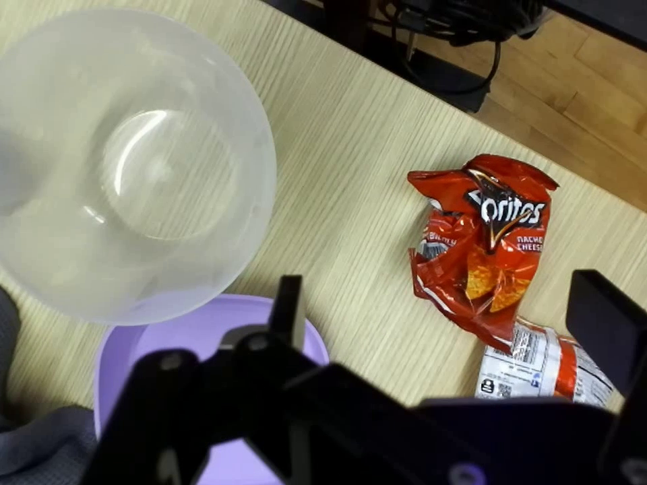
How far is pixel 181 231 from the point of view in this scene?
41.4cm

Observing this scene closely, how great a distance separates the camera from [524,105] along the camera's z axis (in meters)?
1.093

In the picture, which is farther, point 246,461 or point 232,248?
point 246,461

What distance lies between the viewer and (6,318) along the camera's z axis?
41.2cm

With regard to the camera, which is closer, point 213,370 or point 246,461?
point 213,370

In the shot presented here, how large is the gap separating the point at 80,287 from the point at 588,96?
1113 mm

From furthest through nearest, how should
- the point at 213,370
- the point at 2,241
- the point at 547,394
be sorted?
the point at 547,394
the point at 2,241
the point at 213,370

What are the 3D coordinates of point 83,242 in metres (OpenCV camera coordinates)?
(-0.179, 0.000, 0.376)

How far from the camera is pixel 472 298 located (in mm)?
367

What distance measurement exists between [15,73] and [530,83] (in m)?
1.033

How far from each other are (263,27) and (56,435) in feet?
1.218

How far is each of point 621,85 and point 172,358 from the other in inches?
49.03

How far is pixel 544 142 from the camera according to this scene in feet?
3.607

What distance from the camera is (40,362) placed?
428 millimetres

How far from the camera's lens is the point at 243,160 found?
395 mm

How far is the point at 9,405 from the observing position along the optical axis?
0.432 meters

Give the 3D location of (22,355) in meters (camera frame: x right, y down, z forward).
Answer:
(-0.253, 0.095, 0.428)

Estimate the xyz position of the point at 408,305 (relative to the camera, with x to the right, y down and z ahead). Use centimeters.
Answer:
(7.2, 5.4, 41.7)

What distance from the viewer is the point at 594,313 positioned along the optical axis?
14.2 centimetres

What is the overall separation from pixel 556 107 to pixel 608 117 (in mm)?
119

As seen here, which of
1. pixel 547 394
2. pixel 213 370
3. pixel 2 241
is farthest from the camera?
pixel 547 394

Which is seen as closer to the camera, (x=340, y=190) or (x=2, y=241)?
(x=2, y=241)
